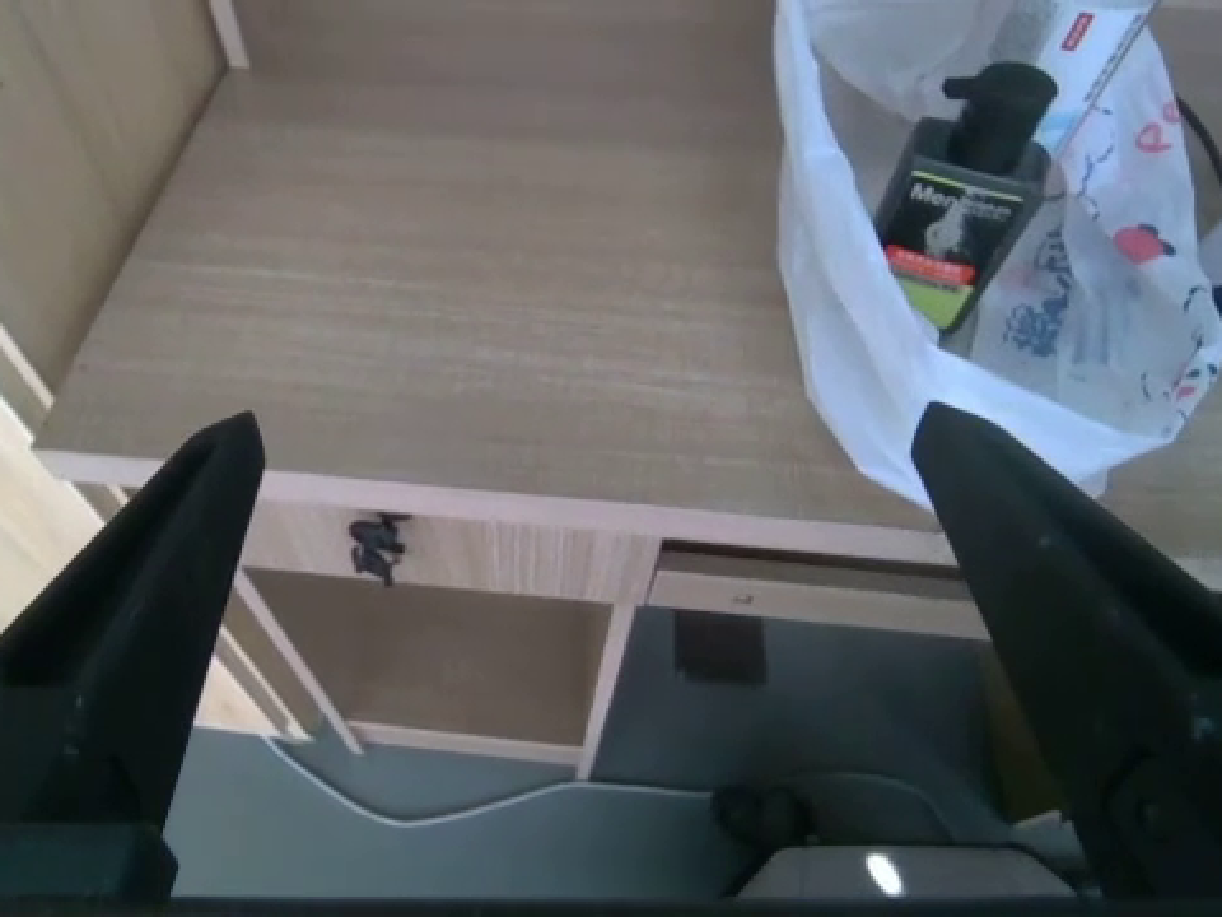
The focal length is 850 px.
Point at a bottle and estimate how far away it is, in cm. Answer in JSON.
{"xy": [961, 202], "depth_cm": 39.7}
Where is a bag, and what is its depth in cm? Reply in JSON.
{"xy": [1103, 340], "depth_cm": 42.4}
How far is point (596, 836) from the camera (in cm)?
100.7
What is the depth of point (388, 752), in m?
1.06
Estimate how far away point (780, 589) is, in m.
0.51
